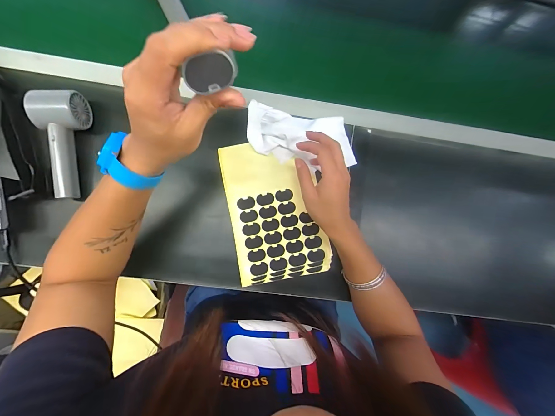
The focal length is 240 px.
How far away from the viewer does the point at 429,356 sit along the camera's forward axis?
31.7 cm

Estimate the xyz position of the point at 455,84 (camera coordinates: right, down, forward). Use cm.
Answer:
(65.9, -45.6, 89.8)

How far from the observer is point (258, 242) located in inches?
15.66

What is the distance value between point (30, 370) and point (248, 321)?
201mm

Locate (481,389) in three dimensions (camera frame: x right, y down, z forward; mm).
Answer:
(627, 558, 743)

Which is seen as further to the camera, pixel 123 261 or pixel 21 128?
pixel 21 128

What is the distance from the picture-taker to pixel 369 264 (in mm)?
350

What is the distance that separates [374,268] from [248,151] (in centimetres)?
26.7

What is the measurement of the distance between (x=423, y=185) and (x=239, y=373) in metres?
1.117

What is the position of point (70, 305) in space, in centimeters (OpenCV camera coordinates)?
(-21.2, 9.9, 24.7)

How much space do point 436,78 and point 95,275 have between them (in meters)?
1.283

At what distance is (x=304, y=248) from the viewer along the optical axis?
0.403 m

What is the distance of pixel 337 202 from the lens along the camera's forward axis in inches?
12.47

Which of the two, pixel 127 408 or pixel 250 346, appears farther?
pixel 250 346

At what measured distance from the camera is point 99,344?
235 mm

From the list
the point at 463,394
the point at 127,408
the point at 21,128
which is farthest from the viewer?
the point at 463,394

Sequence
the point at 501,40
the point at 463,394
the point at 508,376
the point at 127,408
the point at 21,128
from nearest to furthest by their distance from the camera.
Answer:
the point at 127,408 → the point at 21,128 → the point at 508,376 → the point at 463,394 → the point at 501,40

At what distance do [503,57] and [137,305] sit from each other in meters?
1.333

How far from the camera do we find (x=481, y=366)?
2.285 feet

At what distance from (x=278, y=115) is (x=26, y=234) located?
444 mm

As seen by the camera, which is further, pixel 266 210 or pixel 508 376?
pixel 508 376

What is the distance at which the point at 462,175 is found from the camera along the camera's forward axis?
884 millimetres

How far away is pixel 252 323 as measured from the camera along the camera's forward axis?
1.013 ft
